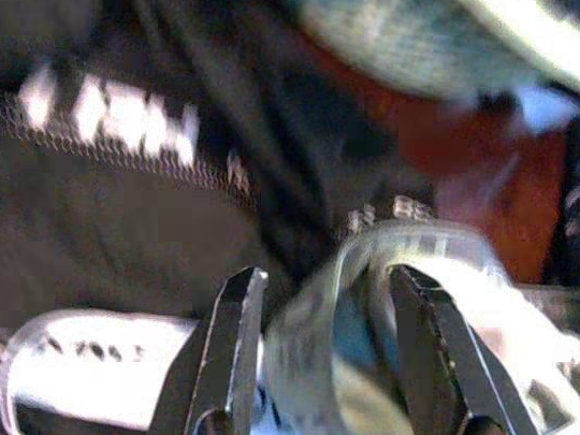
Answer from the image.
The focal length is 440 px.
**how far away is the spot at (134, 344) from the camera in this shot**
132 millimeters

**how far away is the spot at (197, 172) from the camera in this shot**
159 millimeters

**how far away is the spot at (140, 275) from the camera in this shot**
139 millimeters

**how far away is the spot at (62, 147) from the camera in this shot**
137 millimeters

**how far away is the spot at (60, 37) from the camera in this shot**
139 millimeters

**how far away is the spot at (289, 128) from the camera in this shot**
171 millimeters

